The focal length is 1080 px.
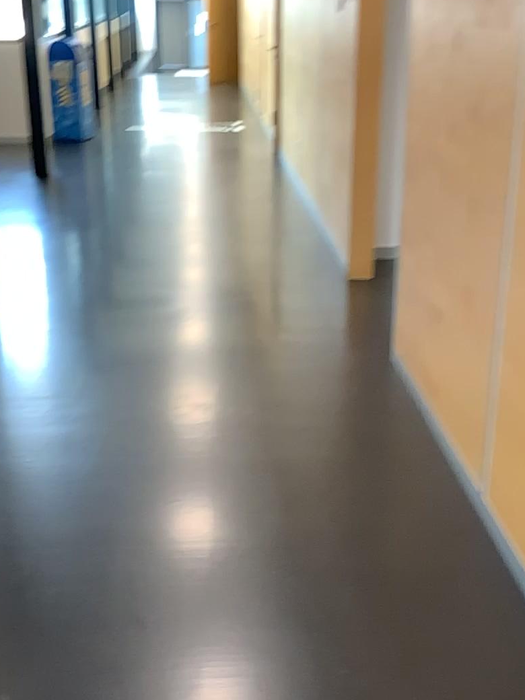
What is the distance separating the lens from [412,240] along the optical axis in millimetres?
4281

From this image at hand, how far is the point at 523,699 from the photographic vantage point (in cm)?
251

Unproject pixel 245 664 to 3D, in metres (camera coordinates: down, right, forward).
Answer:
(0.79, -0.04, 2.66)

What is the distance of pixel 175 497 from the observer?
3.58 metres

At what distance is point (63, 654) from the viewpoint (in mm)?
2694

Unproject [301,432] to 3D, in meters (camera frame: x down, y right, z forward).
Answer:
(0.32, 0.15, 4.12)

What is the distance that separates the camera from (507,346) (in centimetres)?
310

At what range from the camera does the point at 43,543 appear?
10.7ft

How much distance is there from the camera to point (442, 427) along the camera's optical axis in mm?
3965

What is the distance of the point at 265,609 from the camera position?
292 cm

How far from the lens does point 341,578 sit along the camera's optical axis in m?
3.08
